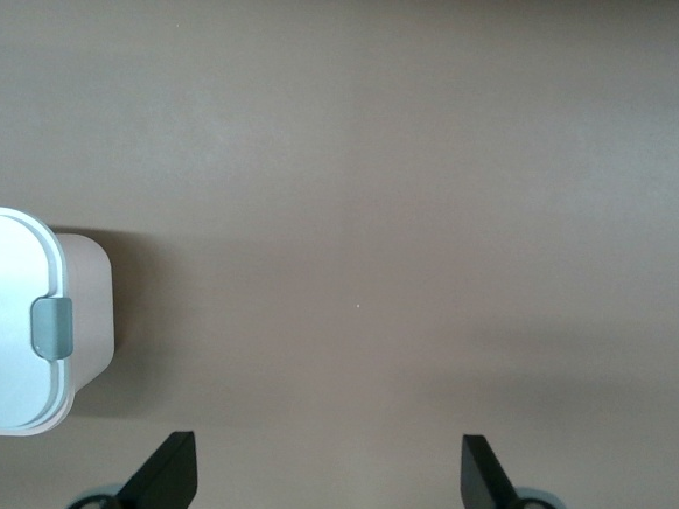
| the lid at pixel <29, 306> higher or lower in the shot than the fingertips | Higher |
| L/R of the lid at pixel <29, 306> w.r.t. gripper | Left |
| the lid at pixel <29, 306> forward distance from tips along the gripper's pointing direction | 30.2 cm |
